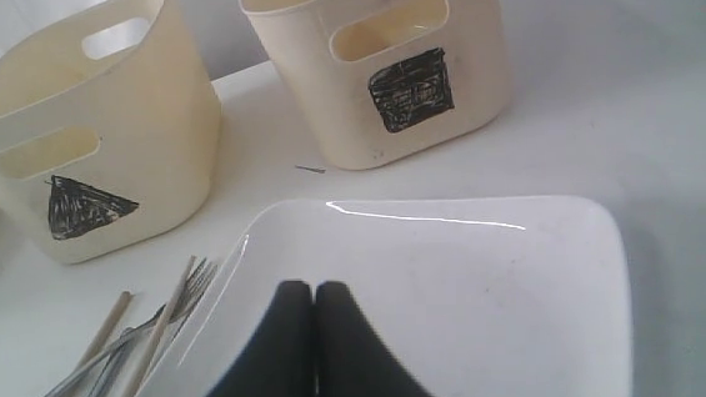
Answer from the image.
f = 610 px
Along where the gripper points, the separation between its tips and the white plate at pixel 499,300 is 0.173 metres.
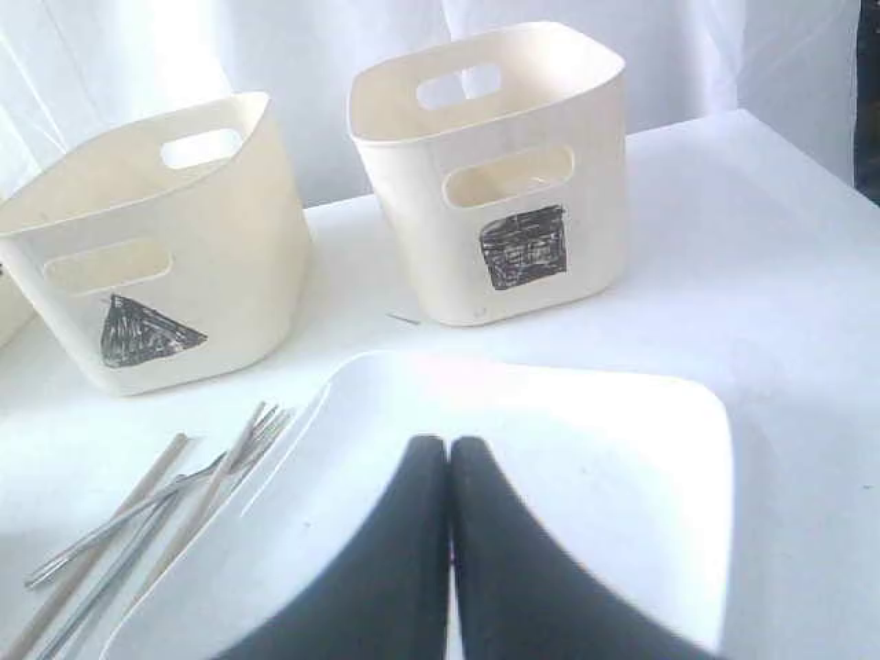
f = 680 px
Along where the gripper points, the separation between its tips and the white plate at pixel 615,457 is 0.157 metres.
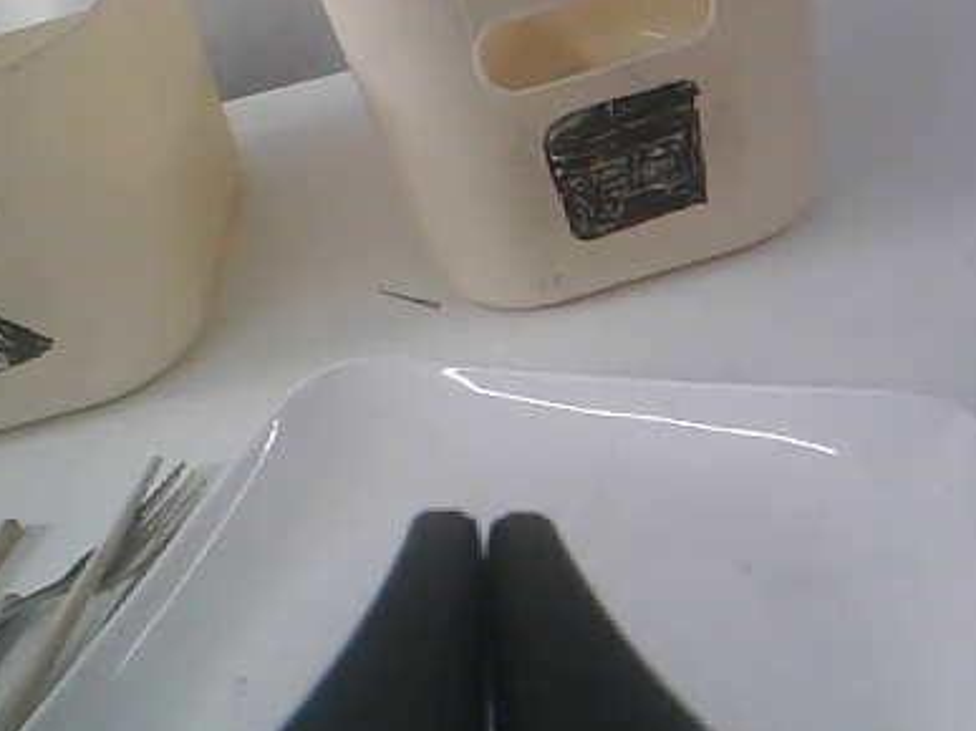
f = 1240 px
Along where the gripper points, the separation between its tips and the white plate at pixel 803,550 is 0.155 metres.
